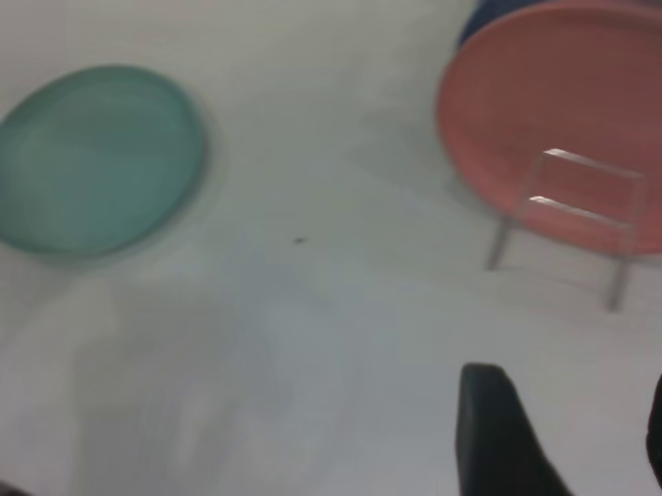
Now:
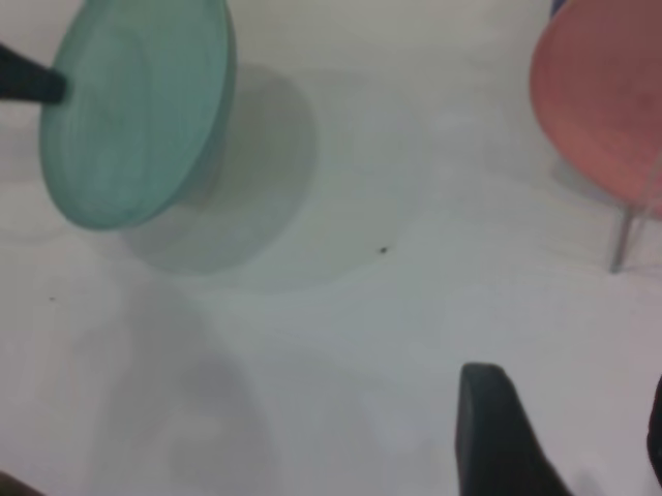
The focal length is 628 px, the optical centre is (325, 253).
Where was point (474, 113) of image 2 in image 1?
[385, 132]
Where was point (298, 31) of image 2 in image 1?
[233, 44]
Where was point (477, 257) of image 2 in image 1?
[381, 253]
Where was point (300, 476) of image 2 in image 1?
[211, 437]
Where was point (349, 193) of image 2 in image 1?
[272, 191]
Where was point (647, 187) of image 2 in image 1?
[519, 203]
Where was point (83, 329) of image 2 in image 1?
out of view
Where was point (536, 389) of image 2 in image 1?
[423, 362]
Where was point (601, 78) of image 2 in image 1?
[491, 108]
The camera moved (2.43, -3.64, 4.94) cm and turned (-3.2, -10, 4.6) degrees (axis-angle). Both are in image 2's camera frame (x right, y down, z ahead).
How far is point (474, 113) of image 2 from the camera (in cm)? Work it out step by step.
Match in image 1: (385, 132)
Lens distortion: small
Corrected for the turn = (385, 132) rotated by (3.2, 10, -4.6) degrees = (488, 82)
Parallax in y = 82 − 113 = -31 px
Pixels from centre = 82 − 253 = -171 px
Depth = (focal length × move down − pixels from centre × move ahead) ÷ parallax = (628 × (-3.64) − (-171) × 4.94) ÷ (-31) = (-2285.92 − (-844.74)) ÷ (-31) = -1441.18 ÷ (-31) = 46.5 cm
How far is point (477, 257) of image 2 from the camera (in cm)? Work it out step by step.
Match in image 1: (381, 253)
Lens distortion: small
Corrected for the turn = (381, 253) rotated by (3.2, 10, -4.6) degrees = (493, 208)
Parallax in y = 208 − 257 = -49 px
Pixels from centre = 208 − 253 = -45 px
Depth = (focal length × move down − pixels from centre × move ahead) ÷ parallax = (628 × (-3.64) − (-45) × 4.94) ÷ (-49) = (-2285.92 − (-222.3)) ÷ (-49) = -2063.62 ÷ (-49) = 42.1 cm
